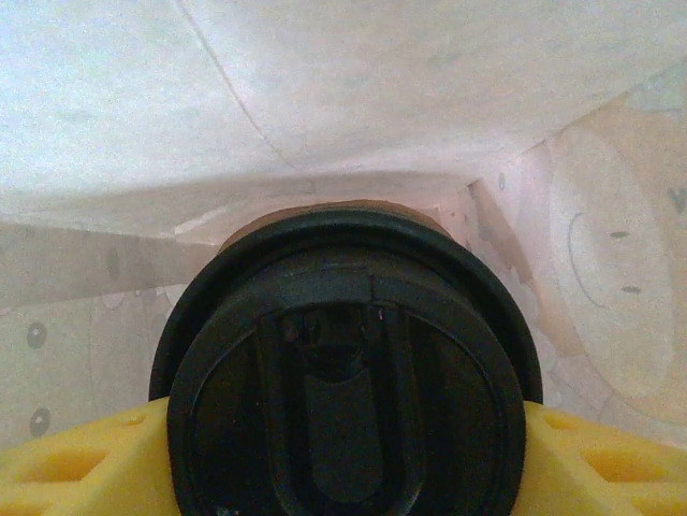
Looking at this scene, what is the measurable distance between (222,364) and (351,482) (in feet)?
0.100

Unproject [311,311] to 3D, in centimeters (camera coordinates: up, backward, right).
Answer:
(-0.8, -7.2, -0.5)

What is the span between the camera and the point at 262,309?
7.3cm

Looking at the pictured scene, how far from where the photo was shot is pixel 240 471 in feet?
0.253

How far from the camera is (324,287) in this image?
72mm

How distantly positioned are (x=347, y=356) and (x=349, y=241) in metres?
0.029

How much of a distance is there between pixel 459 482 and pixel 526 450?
14mm

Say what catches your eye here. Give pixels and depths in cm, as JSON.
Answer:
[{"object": "black lid", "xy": [344, 398], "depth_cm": 7.4}]

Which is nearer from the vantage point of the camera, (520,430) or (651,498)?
(651,498)

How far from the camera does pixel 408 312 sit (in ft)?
0.240

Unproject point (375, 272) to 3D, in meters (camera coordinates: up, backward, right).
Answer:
(-0.002, -0.073, 0.005)

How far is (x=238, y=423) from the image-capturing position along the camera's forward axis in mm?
77

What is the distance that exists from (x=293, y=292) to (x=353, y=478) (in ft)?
0.112

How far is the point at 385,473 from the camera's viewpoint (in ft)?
0.240

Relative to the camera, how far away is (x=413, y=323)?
7.4cm

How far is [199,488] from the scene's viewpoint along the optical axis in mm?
77
